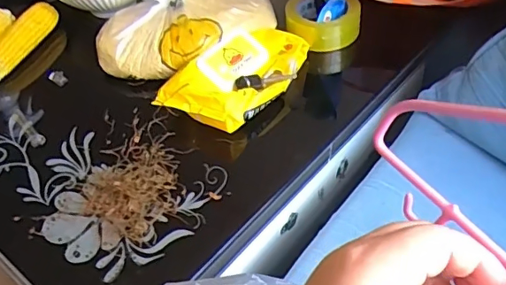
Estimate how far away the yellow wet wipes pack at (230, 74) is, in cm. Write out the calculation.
Endpoints: (152, 103), (308, 44)
Actual size ~ 21.9 cm
Size in pixels = sqrt((308 - 152)**2 + (103 - 44)**2) = 167 px
Focal length ~ 510 px
Depth = focal length * actual size / size in pixels = 510 * 21.9 / 167 = 66.9 cm
